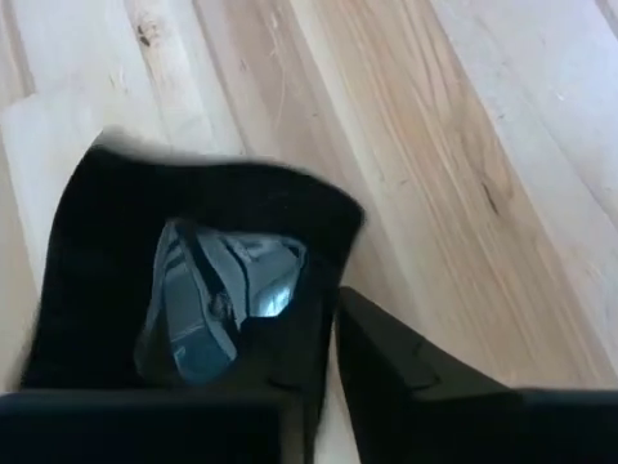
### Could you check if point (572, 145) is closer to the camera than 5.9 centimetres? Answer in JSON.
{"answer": false}

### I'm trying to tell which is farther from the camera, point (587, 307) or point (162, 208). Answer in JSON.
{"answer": "point (162, 208)"}

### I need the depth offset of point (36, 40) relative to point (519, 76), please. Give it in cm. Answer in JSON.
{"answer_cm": 3.7}

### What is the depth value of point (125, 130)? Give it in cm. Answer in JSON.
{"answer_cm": 15.9}

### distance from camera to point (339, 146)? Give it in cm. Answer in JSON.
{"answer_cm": 14.3}

